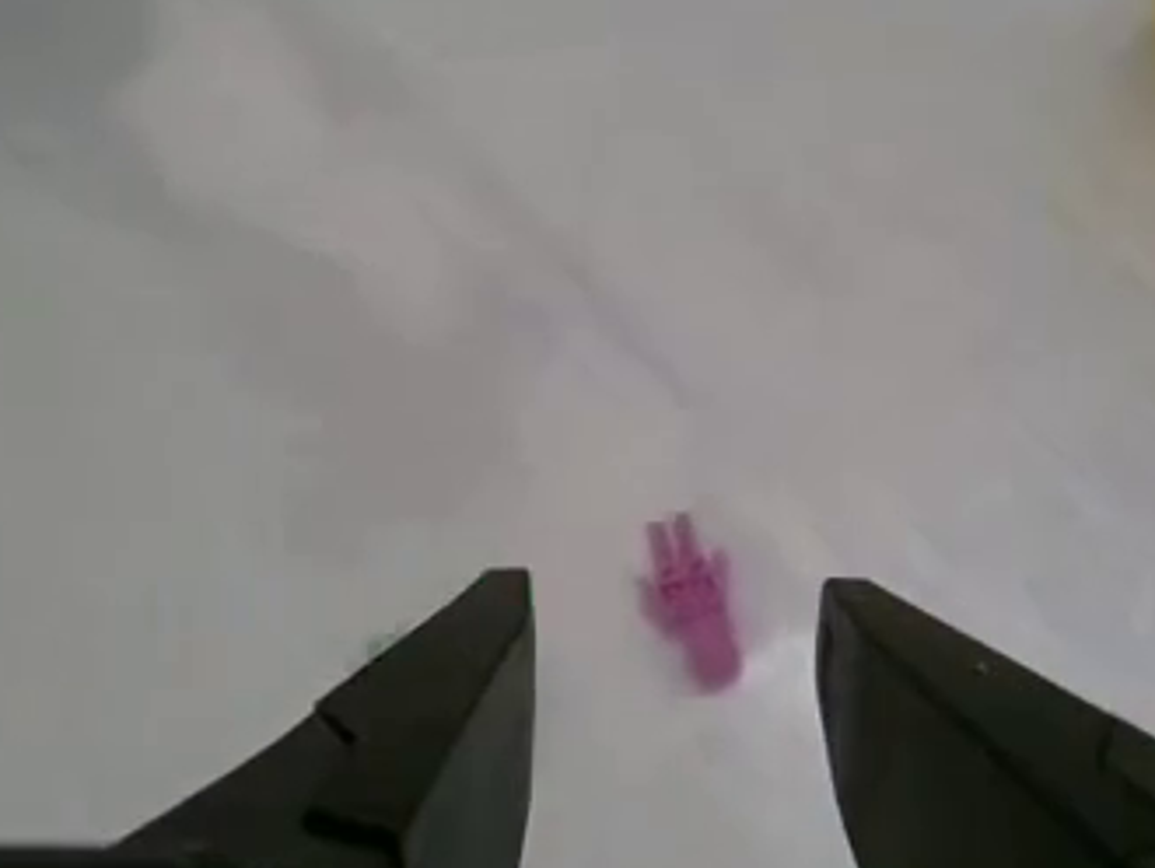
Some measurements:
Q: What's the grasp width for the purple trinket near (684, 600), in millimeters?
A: Something like 19 mm.
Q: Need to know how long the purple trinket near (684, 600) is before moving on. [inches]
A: Roughly 1.5 in at its longest.
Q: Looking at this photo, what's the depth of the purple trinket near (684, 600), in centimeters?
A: I'd estimate 24.5 cm.
